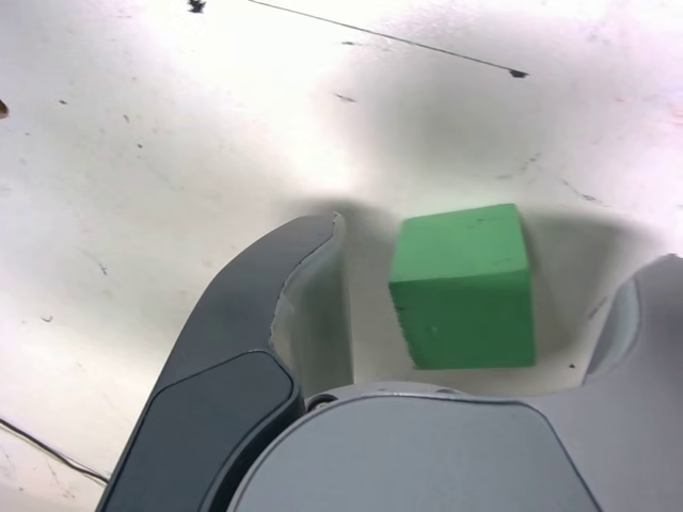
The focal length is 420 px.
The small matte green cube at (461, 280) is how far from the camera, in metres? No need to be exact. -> 0.12 metres.
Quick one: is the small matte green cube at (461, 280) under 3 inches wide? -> Yes.
